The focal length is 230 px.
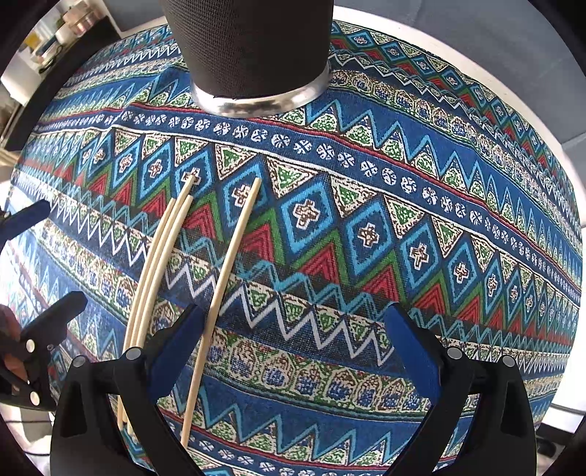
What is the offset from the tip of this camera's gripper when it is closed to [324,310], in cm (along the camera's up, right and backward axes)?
(0.2, 1.5, 1.5)

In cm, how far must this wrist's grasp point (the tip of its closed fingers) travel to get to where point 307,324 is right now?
1.9

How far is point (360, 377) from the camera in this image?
108 mm

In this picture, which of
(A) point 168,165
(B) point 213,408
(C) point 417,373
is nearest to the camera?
(C) point 417,373

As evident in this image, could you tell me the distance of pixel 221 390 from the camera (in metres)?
0.106

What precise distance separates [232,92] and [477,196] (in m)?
0.189

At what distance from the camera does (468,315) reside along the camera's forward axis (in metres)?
0.111

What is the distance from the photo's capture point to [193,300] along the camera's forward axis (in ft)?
0.376

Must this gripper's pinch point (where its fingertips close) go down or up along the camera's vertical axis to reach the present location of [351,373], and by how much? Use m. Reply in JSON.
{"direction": "down", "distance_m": 0.036}

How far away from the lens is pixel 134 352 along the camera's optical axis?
0.063 metres

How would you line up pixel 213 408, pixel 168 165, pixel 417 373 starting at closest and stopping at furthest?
1. pixel 417 373
2. pixel 213 408
3. pixel 168 165

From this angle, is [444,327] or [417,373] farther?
[444,327]

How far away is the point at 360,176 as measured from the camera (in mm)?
128

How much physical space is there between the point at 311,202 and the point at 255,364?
94 mm

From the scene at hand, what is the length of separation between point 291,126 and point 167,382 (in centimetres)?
15.4

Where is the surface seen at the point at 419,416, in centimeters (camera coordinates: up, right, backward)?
(-11.7, 8.5, -10.0)

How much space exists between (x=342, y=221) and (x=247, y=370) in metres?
0.098

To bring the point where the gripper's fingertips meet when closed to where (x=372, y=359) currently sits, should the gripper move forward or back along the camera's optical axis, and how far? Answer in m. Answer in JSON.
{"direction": "back", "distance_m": 0.021}

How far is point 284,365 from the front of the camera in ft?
0.359

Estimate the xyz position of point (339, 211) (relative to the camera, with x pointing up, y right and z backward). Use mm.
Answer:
(18, 26, -123)

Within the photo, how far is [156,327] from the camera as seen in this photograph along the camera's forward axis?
0.111 metres

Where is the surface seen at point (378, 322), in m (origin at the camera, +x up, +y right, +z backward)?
(-0.043, 0.047, -0.114)

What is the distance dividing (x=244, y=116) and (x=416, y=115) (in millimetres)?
132

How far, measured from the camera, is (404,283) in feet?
0.380

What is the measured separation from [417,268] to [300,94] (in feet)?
0.447

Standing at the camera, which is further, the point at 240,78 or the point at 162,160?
the point at 162,160
